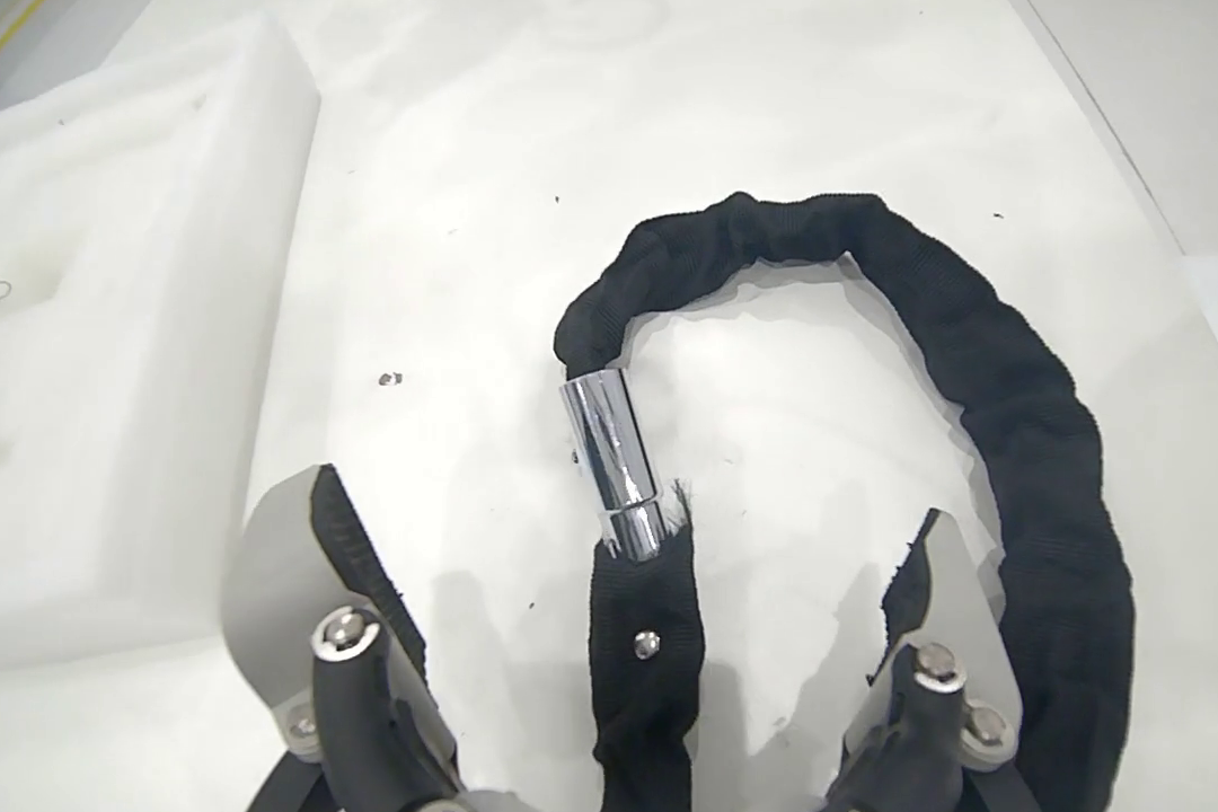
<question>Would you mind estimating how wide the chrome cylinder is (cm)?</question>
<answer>1.5 centimetres.</answer>
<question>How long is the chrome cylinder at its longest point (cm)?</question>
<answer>4.8 centimetres.</answer>
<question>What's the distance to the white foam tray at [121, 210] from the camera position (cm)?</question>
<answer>21.8 centimetres.</answer>
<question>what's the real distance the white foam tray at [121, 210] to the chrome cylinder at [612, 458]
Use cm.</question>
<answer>26.2 centimetres.</answer>
